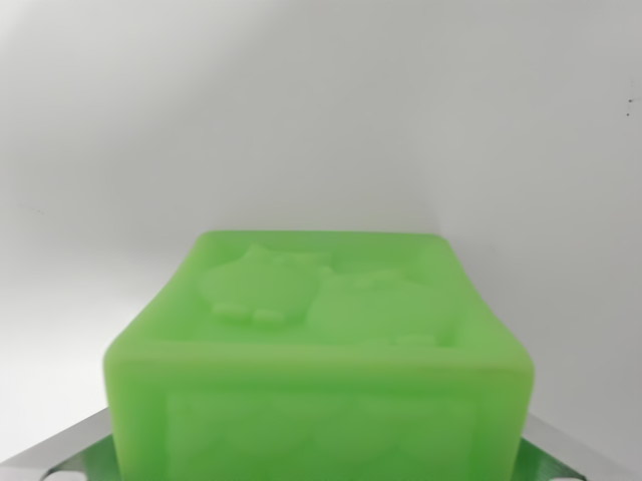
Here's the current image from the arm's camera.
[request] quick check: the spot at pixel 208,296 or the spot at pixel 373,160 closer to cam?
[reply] The spot at pixel 208,296
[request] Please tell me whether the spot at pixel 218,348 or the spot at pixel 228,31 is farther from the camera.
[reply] The spot at pixel 228,31
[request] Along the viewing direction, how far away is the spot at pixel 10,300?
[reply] Around 11.6 cm
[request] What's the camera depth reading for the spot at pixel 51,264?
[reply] Around 11.3 cm
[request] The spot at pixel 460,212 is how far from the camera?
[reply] Around 10.9 cm
